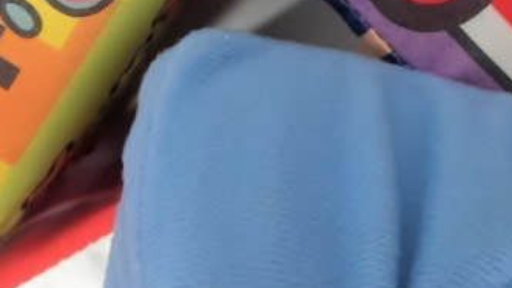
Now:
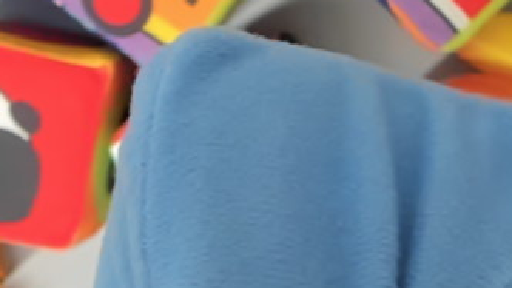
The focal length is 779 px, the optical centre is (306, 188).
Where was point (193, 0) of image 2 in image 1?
[7, 73]
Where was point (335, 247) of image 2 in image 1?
moved
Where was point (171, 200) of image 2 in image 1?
moved
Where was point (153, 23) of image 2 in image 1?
out of view
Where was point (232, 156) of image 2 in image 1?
moved
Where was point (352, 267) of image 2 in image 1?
moved
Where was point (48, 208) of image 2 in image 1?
out of view
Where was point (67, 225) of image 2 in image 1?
out of view
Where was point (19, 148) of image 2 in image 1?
out of view
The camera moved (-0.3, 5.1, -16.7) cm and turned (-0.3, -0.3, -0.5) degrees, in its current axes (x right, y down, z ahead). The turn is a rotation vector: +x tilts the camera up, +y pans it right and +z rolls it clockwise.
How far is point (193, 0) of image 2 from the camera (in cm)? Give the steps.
Same point in image 1: (7, 73)
Lens distortion: small
Corrected for the turn = (7, 73) rotated by (0.3, 0.3, 0.5) degrees = (12, 66)
Disparity in x = 12 - 193 = -181 px
Pixels from centre = 12 - 306 = -294 px
Depth = (focal length × move right - pixels from centre × move ahead) / disparity = (779 × (-0.3) - (-294) × (-16.7)) / (-181) = (-233.7 - 4909.8) / (-181) = -5143.5 / (-181) = 28.4 cm
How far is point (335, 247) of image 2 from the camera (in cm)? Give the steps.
Same point in image 1: it moved, so can't triangulate
Depth by eye ≈ 10.7 cm
